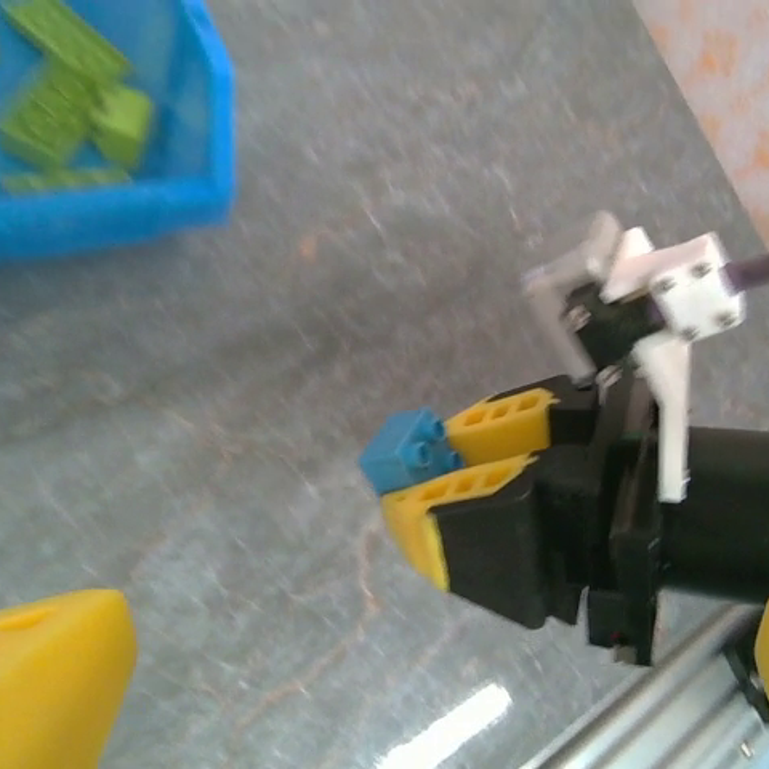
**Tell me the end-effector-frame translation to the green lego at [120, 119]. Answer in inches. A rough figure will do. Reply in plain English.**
The fingertips will meet the green lego at [120, 119] after a gripper-frame move of 7 in to the left, 2 in up and 13 in forward.

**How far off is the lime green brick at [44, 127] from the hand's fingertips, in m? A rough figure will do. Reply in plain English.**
The distance separating the lime green brick at [44, 127] from the fingertips is 0.39 m.

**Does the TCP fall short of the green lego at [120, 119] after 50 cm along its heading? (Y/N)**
N.

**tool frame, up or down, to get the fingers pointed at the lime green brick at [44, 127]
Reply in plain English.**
In the end effector's frame, pointing straight at the lime green brick at [44, 127] requires the gripper to move up.

